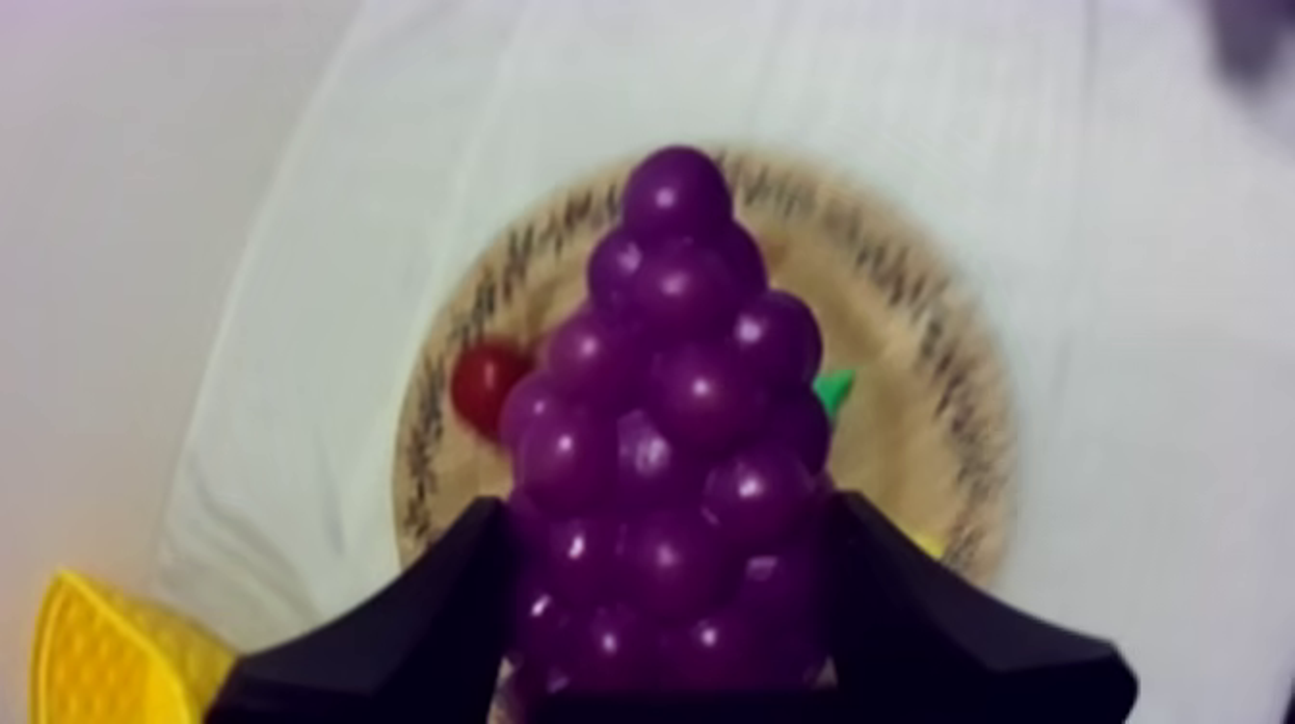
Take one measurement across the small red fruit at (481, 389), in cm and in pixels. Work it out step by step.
True size ≈ 4.6 cm
Edges: (467, 421), (505, 339)
Apparent size = √((505 − 467)² + (421 − 339)²) = 90 px
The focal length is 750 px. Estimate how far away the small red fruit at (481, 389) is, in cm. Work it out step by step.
Depth = focal length × true size / apparent size = 750 × 4.6 / 90 = 38.3 cm
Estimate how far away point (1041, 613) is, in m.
0.29
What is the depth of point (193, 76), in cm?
45.3
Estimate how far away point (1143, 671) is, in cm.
26.3
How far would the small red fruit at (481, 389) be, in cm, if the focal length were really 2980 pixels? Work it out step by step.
Depth = focal length × true size / apparent size = 2980 × 4.6 / 90 = 152.3 cm
